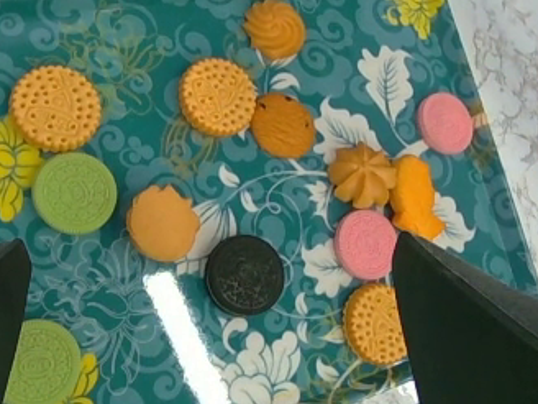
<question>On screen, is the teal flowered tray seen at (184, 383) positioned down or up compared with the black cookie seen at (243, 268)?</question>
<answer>down</answer>
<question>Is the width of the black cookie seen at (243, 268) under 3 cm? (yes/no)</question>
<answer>No.</answer>
